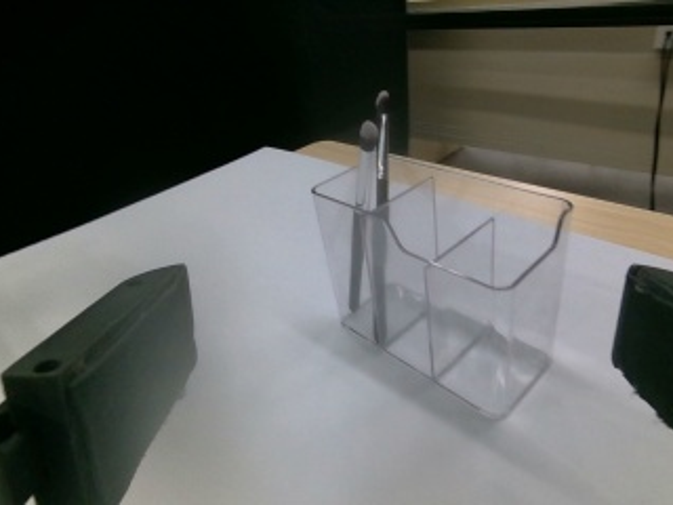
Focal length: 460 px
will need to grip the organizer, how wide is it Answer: 0.131m.
